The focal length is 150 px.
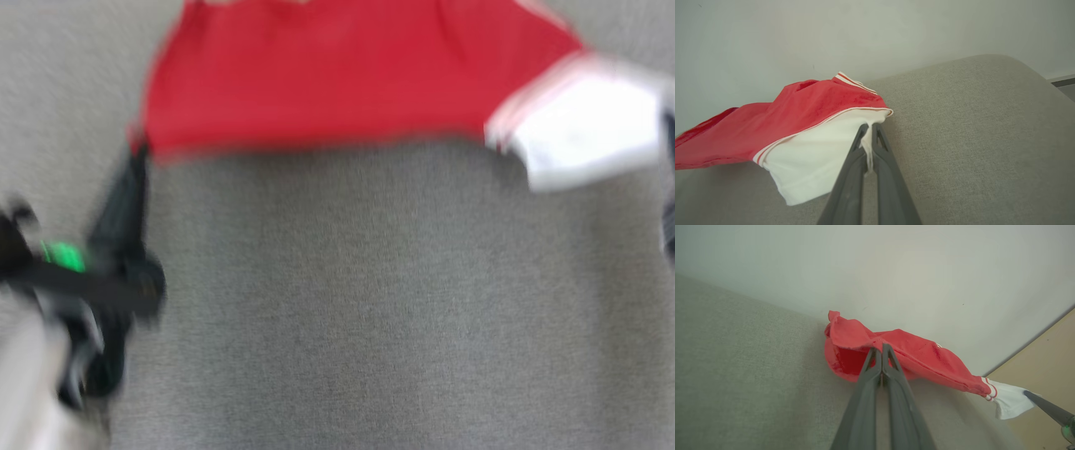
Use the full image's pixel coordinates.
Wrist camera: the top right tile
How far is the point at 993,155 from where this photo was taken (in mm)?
190

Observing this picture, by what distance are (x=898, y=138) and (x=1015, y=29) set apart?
1.700 feet

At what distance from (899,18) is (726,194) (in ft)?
1.725

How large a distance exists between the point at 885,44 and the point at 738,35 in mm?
415

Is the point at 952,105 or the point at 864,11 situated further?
the point at 864,11

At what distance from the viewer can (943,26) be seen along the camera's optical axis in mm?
422

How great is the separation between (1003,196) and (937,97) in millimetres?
173

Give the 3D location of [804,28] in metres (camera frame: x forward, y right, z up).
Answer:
(0.407, -0.193, 0.257)

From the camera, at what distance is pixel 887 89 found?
1.056 feet

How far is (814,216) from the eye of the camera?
0.186 metres

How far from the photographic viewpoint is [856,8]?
38.3cm

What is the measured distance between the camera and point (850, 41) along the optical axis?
44.1 cm

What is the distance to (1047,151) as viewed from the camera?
7.12 inches

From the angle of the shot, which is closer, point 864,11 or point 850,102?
point 850,102

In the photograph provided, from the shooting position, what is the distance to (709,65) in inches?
18.09

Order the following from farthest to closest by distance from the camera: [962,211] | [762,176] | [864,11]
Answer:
[864,11]
[762,176]
[962,211]

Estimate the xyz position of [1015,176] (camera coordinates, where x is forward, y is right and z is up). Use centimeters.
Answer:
(17.0, 16.1, -6.1)
